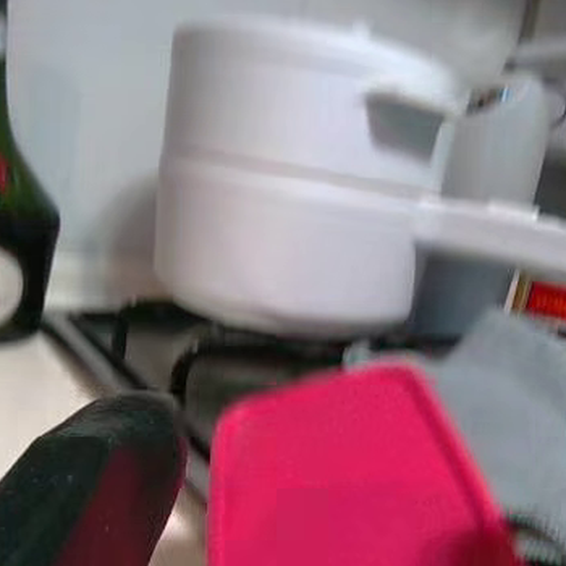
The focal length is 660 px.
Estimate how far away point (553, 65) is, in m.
0.722
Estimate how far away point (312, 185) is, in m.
0.373
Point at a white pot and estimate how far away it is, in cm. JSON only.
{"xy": [319, 101], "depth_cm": 36.0}
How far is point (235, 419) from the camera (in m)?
0.184
